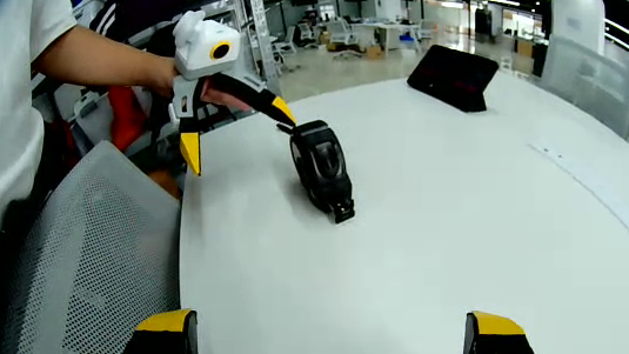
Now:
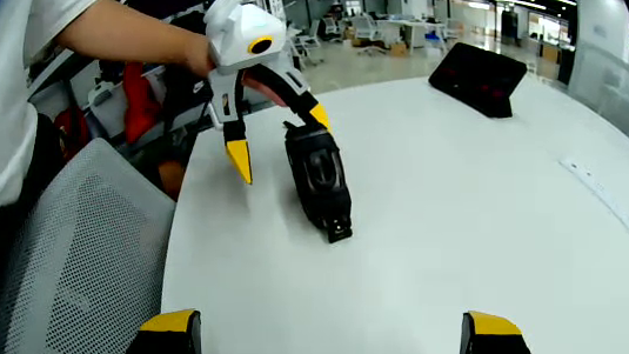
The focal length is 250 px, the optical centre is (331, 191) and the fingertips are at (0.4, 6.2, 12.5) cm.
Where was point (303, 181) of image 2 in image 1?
[310, 170]
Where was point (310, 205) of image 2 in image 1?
[316, 191]
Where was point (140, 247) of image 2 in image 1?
[151, 246]
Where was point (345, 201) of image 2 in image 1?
[346, 186]
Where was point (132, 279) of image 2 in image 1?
[146, 278]
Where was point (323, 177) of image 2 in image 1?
[330, 165]
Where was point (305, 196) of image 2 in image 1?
[310, 184]
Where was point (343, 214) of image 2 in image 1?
[345, 198]
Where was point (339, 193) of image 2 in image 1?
[341, 180]
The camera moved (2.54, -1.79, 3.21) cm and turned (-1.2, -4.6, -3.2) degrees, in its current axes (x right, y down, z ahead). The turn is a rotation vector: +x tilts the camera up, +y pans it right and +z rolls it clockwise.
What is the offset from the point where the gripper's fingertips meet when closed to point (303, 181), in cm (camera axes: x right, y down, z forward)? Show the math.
In image 1: (310, 170)
Lens distortion: small
Without the rotation = (310, 170) rotated by (1.2, 4.6, 3.2) degrees = (331, 164)
Disparity in x = 331 - 303 = 28 px
Pixels from centre = 331 - 331 = 0 px
Depth = (focal length × move right - pixels from centre × move ahead) / disparity = (250 × 2.54 - 0 × 3.21) / 28 = (635 - 0) / 28 = 635 / 28 = 22.7 cm
Right of the camera = (x - centre x) × depth / focal length = (303 - 331) × 22.7 / 250 = -2.5 cm
Down from the camera = (y - centre y) × depth / focal length = (181 - 191) × 22.7 / 250 = -0.9 cm
Offset = (right, down, depth) - fingertips = (-2.5, -0.9, 22.7) - (0.4, 6.2, 12.5) = (-2.9, -7.1, 10.2) cm
Between the fingers? no
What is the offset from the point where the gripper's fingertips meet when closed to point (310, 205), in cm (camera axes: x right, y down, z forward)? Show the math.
In image 1: (316, 191)
Lens distortion: small
Without the rotation = (316, 191) rotated by (1.2, 4.6, 3.2) degrees = (336, 185)
Disparity in x = 336 - 310 = 26 px
Pixels from centre = 336 - 331 = 5 px
Depth = (focal length × move right - pixels from centre × move ahead) / disparity = (250 × 2.54 - 5 × 3.21) / 26 = (635 - 16.05) / 26 = 618.95 / 26 = 23.8 cm
Right of the camera = (x - centre x) × depth / focal length = (310 - 331) × 23.8 / 250 = -2.0 cm
Down from the camera = (y - centre y) × depth / focal length = (205 - 191) × 23.8 / 250 = 1.3 cm
Offset = (right, down, depth) - fingertips = (-2.0, 1.3, 23.8) - (0.4, 6.2, 12.5) = (-2.4, -4.9, 11.3) cm
Between the fingers? no
